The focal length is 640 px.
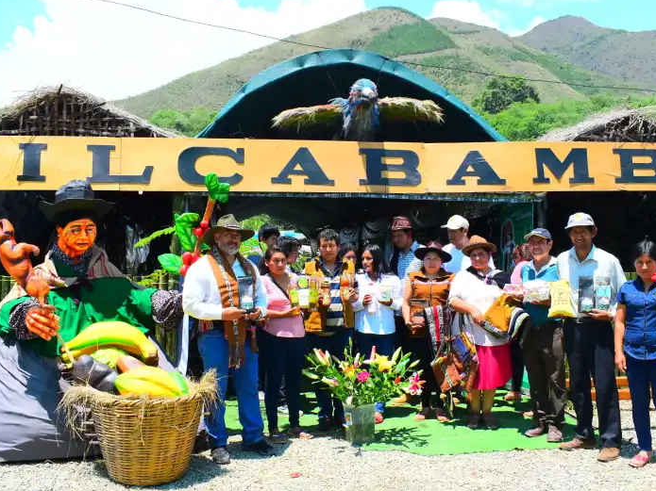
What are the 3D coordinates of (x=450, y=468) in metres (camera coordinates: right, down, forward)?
(0.85, 1.54, 4.36)

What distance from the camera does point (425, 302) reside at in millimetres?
5593

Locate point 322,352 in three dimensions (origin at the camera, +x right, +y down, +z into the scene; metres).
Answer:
(-0.05, 0.91, 5.38)

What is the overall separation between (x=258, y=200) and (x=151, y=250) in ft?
7.47

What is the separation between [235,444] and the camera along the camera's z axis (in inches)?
197

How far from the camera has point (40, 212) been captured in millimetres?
8850

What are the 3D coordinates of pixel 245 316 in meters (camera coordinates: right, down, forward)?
(-0.59, 0.51, 4.55)

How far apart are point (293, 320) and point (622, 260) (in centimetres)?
777

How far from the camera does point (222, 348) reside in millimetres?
4589

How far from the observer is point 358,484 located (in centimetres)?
405

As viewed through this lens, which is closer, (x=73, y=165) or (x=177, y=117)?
(x=73, y=165)

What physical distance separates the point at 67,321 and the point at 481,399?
3705mm

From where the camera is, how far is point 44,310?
417 centimetres

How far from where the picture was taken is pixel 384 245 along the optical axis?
10.6 m

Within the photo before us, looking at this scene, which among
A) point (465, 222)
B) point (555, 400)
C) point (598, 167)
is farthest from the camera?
point (598, 167)

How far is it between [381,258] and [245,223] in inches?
962

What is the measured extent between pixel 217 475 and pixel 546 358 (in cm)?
268

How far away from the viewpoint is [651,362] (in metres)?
4.33

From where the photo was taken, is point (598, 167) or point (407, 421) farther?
point (598, 167)

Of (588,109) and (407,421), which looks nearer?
(407,421)

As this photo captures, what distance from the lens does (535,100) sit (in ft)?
205

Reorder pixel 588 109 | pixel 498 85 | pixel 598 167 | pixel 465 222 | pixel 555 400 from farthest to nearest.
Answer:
1. pixel 498 85
2. pixel 588 109
3. pixel 598 167
4. pixel 465 222
5. pixel 555 400

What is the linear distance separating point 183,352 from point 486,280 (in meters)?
2.72
